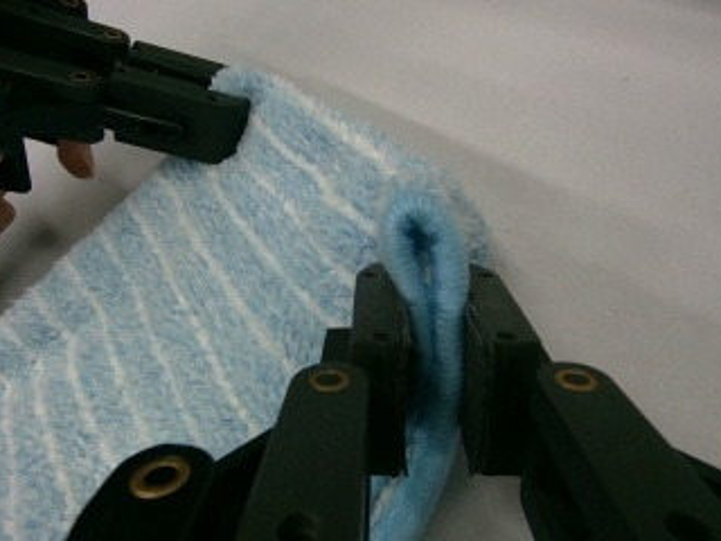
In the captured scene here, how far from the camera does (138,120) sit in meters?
0.152

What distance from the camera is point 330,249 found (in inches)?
4.56

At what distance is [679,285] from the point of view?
0.100 m

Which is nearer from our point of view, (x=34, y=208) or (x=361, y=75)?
(x=361, y=75)

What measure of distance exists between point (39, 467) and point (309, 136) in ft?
0.362

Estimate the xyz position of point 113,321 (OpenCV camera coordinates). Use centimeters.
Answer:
(-7.5, 1.6, 15.3)

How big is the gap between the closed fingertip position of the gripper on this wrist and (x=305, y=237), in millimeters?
33

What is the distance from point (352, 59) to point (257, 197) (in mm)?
73

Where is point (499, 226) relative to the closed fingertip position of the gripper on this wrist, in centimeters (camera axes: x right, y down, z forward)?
(2.2, -1.8, 1.4)

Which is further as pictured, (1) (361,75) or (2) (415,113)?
(1) (361,75)

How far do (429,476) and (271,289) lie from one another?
0.192 ft

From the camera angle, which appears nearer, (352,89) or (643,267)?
(643,267)

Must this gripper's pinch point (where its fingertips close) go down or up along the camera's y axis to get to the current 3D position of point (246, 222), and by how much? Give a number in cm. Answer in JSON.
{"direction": "up", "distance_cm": 2.0}

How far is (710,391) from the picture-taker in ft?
0.296

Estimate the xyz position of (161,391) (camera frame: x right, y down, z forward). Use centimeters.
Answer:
(-4.8, 2.9, 12.1)

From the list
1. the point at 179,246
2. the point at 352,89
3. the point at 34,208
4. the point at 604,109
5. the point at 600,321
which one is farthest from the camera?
the point at 34,208

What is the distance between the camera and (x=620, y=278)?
10.7 centimetres

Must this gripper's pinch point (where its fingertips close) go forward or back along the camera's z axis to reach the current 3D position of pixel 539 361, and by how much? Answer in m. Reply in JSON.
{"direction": "back", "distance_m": 0.040}

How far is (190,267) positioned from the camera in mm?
146

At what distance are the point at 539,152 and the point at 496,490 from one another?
85mm

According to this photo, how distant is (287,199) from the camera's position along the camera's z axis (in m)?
0.136

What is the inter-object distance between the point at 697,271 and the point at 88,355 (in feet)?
0.533

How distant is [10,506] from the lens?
0.393 ft

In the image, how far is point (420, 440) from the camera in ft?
0.283

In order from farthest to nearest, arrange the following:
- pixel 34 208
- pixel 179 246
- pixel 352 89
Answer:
pixel 34 208 > pixel 352 89 > pixel 179 246

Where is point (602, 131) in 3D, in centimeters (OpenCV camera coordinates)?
(6.2, -3.6, 12.3)

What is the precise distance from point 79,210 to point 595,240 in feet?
0.720
